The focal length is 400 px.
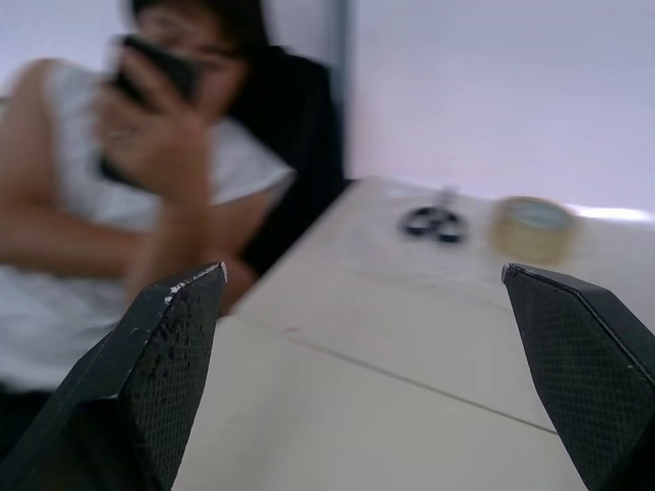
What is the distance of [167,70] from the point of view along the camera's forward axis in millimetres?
334

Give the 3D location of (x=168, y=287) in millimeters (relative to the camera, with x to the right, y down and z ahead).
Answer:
(-31, 9, 78)

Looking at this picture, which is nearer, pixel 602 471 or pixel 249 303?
pixel 602 471

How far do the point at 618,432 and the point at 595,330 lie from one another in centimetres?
1.6

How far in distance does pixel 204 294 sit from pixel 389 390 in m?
0.268

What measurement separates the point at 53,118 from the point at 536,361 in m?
0.593

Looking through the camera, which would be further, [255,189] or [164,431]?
[255,189]

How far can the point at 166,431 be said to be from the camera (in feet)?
0.220

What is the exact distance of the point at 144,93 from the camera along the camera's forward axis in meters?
0.325

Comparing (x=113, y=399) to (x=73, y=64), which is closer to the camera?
(x=113, y=399)

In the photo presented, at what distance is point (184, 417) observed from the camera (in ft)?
0.243

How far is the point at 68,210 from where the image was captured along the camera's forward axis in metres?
0.527

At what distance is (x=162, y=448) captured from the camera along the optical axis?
6.6 cm

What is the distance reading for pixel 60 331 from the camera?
1.723 ft

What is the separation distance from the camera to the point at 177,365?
7.1cm

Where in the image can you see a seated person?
(154, 174)

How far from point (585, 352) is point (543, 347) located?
0.014m

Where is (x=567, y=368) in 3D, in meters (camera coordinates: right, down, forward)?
(0.045, 0.024, 0.076)
